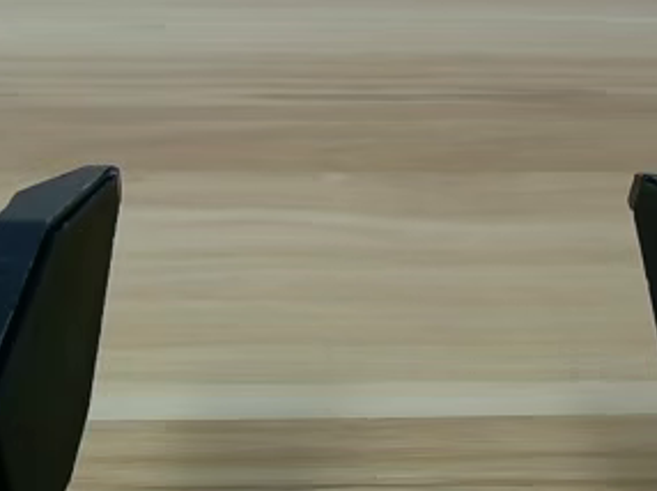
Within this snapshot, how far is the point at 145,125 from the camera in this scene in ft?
0.86

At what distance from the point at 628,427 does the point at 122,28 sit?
20.5 centimetres

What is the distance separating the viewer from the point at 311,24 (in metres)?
0.31

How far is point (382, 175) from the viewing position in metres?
0.25

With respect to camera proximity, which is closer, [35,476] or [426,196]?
[35,476]

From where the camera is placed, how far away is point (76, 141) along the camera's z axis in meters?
0.26

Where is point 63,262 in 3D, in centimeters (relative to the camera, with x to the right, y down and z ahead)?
(-3.0, 0.2, 10.2)

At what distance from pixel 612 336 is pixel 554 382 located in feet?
0.07

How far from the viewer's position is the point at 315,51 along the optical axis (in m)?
0.29

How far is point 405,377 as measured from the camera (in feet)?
0.67

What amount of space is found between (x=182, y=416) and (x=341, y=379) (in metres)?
0.04

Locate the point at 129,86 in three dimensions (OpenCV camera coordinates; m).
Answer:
(-0.062, -0.050, 0.278)

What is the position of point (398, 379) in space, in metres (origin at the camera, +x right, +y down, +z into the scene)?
(0.015, 0.029, 0.203)

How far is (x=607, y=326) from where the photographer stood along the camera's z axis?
0.22 m

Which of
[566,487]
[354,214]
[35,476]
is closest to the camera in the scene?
[35,476]

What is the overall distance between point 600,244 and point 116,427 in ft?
0.43

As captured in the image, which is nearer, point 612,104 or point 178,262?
point 178,262

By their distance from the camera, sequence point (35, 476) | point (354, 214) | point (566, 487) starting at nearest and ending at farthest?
point (35, 476) < point (566, 487) < point (354, 214)

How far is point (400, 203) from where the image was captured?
9.55 inches

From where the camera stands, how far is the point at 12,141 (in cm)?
25.4

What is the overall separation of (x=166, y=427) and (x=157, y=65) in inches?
5.44

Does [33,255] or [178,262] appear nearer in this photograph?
[33,255]
